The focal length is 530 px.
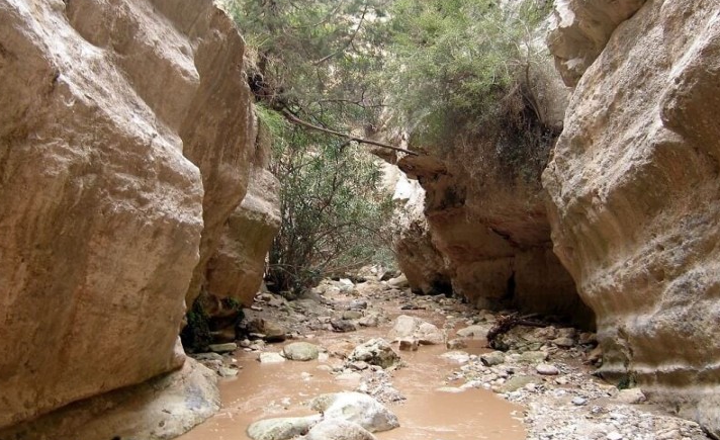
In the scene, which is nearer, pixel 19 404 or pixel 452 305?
pixel 19 404

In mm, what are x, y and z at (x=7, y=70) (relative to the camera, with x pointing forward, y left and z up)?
(2453, 1658, 704)

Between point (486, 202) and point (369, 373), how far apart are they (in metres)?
4.77

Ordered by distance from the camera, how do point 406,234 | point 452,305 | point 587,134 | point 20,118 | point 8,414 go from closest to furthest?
point 20,118
point 8,414
point 587,134
point 452,305
point 406,234

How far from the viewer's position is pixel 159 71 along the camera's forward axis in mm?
3991

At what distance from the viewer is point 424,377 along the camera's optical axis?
641 cm

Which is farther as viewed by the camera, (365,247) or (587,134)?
(365,247)

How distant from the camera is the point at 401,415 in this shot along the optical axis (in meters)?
4.90

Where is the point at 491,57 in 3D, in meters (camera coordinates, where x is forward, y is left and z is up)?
(8.32, -2.05, 2.53)

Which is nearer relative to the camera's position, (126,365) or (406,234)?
(126,365)

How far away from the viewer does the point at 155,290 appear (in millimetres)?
3912

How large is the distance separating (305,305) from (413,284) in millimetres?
4892

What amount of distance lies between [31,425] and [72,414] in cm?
30

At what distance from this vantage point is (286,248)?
1190 cm

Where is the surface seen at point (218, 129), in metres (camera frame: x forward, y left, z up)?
(6.19, 1.65, 1.05)

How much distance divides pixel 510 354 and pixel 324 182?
249 inches

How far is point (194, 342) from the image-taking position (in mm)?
7204

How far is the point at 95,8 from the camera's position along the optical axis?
134 inches

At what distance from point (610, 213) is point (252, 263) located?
5.05 meters

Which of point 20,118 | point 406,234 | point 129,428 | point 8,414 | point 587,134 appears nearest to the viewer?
point 20,118

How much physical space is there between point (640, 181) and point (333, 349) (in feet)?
15.3

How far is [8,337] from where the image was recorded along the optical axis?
2941mm

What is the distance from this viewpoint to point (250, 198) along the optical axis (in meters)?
8.14
